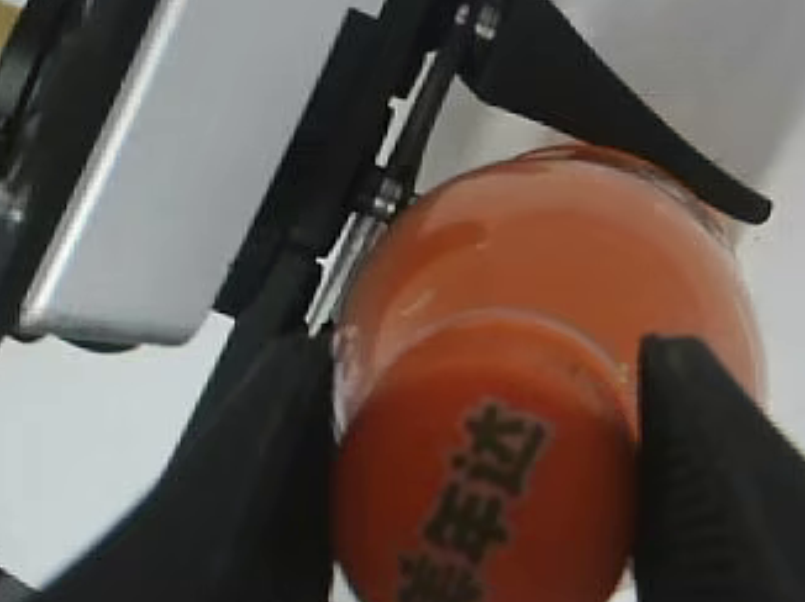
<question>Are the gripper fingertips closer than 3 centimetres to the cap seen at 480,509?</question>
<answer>Yes</answer>
